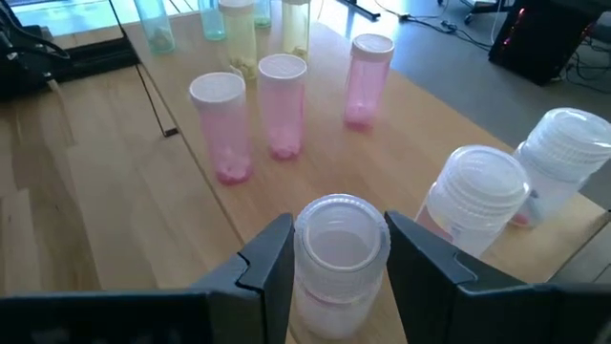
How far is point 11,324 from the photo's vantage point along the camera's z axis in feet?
0.12

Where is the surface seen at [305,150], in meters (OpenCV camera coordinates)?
(-0.004, -0.015, 0.217)

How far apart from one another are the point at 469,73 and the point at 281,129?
251.3 cm

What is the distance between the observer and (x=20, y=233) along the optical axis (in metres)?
0.32

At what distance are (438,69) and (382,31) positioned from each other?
2.336 feet

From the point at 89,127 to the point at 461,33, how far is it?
10.037 ft

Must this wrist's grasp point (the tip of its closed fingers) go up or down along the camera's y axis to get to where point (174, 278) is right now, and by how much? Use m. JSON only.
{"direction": "down", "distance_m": 0.084}

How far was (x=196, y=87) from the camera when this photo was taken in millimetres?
149

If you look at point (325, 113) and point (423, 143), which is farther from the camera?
point (325, 113)

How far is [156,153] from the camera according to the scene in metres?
0.41

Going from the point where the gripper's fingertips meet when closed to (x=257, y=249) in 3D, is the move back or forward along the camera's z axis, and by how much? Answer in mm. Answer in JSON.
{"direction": "back", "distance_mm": 34}

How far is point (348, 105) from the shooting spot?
22.6 centimetres

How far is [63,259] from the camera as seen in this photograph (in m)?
0.30

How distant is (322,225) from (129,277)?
278 mm

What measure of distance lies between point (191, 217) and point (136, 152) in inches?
5.44

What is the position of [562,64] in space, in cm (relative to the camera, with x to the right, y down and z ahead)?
(172.0, -73.9, 210.0)

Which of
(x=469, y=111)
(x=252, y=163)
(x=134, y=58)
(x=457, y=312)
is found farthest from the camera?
(x=469, y=111)

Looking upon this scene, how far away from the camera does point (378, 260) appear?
0.09m

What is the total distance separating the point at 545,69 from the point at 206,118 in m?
2.74

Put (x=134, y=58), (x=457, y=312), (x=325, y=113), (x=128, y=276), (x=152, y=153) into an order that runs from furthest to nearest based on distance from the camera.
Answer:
(x=134, y=58)
(x=152, y=153)
(x=128, y=276)
(x=325, y=113)
(x=457, y=312)

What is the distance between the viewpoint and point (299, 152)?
211 millimetres

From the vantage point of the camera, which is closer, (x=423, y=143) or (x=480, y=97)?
(x=423, y=143)

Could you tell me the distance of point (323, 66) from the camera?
0.30 meters

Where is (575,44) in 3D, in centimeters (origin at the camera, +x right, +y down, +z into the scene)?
(171.2, -83.1, 199.4)

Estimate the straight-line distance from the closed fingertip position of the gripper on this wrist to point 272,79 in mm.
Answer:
88

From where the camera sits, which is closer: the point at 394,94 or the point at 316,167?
the point at 316,167

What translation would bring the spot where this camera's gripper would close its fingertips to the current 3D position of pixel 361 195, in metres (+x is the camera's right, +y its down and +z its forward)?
(0.020, -0.004, 0.085)
